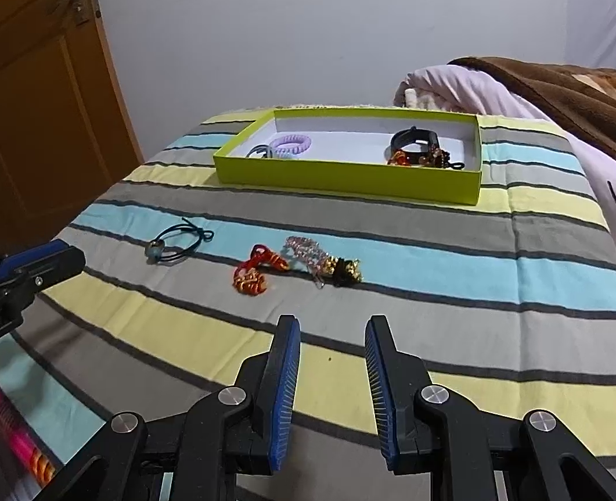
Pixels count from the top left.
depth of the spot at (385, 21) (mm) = 1188
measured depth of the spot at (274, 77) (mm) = 1294
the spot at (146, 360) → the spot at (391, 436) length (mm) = 202
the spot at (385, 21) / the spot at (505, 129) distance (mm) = 1091
